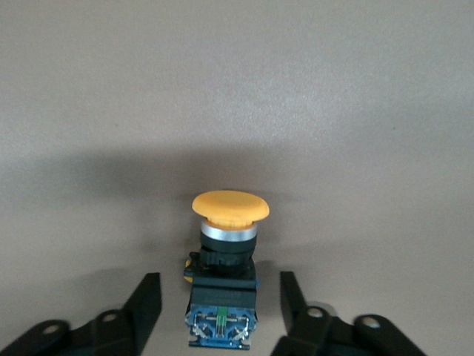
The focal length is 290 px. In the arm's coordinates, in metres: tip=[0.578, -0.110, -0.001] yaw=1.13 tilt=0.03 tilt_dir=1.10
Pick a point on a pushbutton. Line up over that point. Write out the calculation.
Pushbutton: at (226, 277)
Going straight down, the gripper lands at: (219, 283)
Offset right in the image ≈ 0.005 m
Offset up in the image ≈ 0.013 m
Image right, in the arm's axes = (cos(yaw), sin(yaw)) = (cos(1.13), sin(1.13)) = (0.427, 0.904)
Image up, in the arm's axes = (-sin(yaw), cos(yaw)) = (-0.904, 0.427)
Move = offset right * image right + offset up * image up = 0.005 * (0.427, 0.904) + 0.013 * (-0.904, 0.427) = (-0.010, 0.010) m
Target = tip + move = (0.578, -0.110) + (-0.010, 0.010) = (0.568, -0.100) m
Distance to move = sqrt((-0.010)^2 + 0.010^2) = 0.014 m
Lined up already (within 0.02 m)? 0.014 < 0.02, so yes
